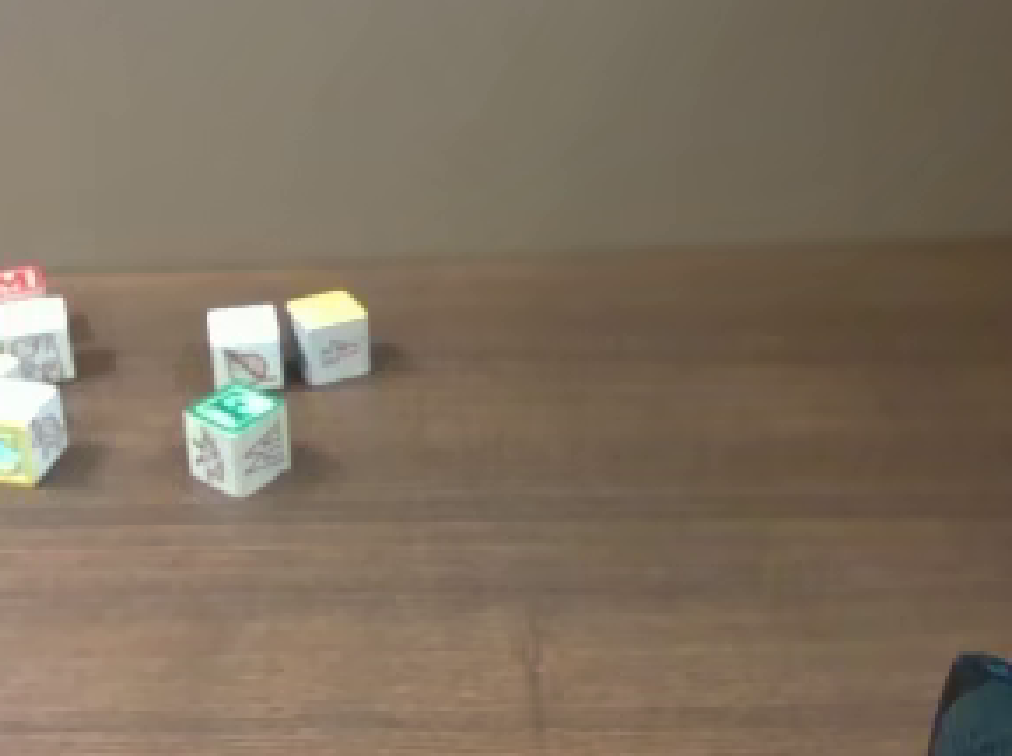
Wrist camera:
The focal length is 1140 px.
What does the pale block at (x=236, y=421) measure across? A rough figure will do. Answer in a sentence.
=> Measured across, the pale block at (x=236, y=421) comes to 0.04 meters.
